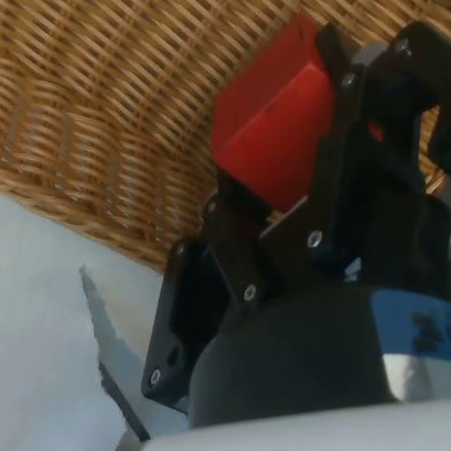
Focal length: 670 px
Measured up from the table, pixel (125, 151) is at 2 centimetres.
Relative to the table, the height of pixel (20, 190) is 6 centimetres.
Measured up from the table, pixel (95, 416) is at 0 centimetres.
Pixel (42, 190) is 6 centimetres above the table.
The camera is 29 centimetres above the table.
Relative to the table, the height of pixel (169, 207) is 4 centimetres.
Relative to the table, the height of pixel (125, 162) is 3 centimetres.
